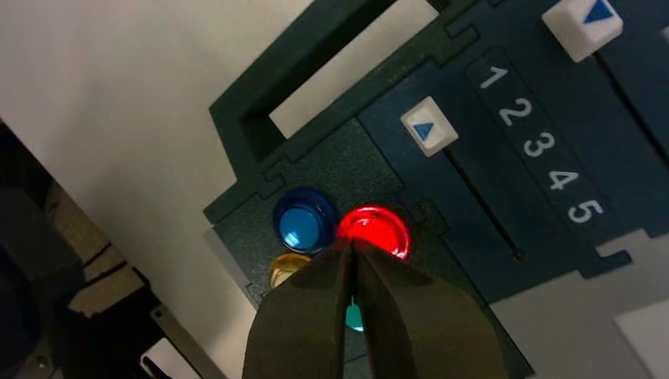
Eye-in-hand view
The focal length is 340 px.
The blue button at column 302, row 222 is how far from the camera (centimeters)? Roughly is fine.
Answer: 15 cm
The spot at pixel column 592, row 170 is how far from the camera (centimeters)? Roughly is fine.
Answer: 12 cm
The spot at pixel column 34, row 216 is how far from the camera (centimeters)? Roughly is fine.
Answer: 23 cm
